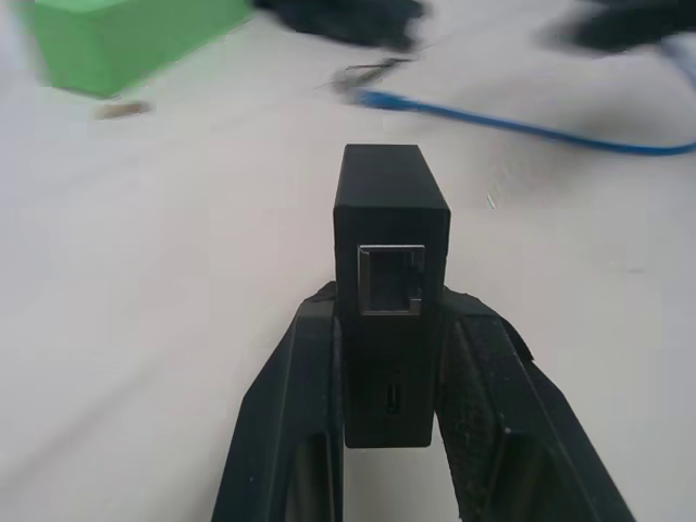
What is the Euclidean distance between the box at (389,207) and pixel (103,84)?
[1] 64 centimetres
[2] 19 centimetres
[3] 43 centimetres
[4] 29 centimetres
[4] 29 centimetres

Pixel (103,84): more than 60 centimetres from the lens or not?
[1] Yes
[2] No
[2] No

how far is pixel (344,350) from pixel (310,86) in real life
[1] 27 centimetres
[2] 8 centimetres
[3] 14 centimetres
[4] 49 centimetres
[1] 27 centimetres

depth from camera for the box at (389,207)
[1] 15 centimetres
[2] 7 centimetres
[2] 7 centimetres

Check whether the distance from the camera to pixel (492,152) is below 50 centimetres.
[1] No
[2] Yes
[2] Yes

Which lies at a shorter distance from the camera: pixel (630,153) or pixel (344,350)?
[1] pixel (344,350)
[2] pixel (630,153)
[1] pixel (344,350)

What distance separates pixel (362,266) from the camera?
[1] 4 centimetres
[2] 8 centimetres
[2] 8 centimetres

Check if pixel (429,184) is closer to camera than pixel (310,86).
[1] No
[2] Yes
[2] Yes

